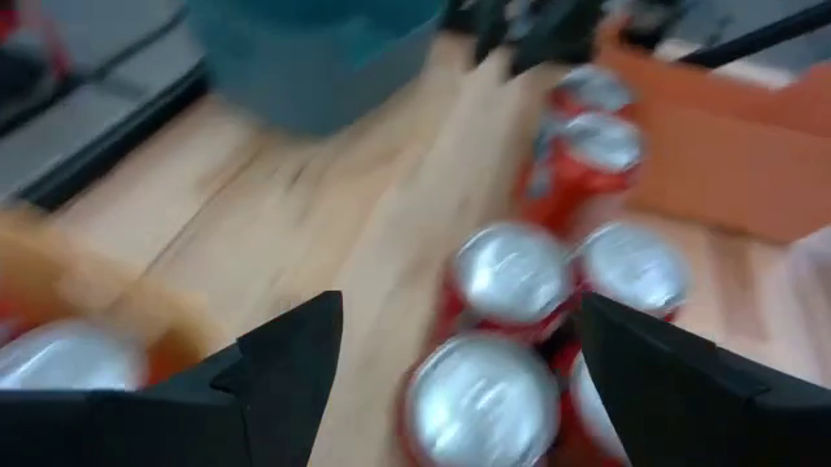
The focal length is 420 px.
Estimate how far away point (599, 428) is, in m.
0.172
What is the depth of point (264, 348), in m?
0.072
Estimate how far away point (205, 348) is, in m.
0.192
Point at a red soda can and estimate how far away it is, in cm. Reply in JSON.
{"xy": [632, 270], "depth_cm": 22.1}
